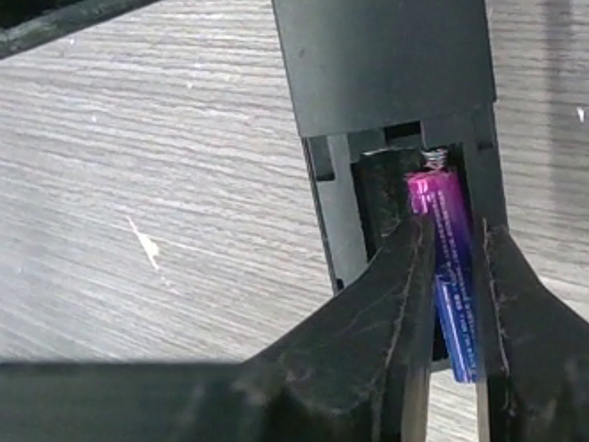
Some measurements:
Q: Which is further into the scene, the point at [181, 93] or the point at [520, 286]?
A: The point at [181, 93].
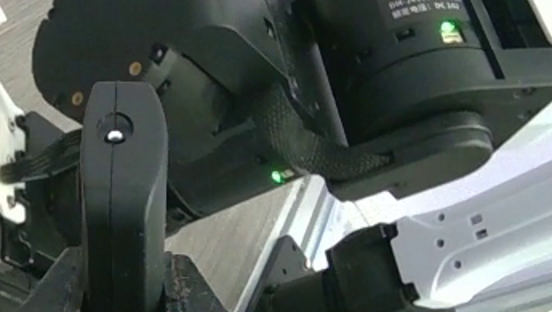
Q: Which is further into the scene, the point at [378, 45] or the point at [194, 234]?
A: The point at [194, 234].
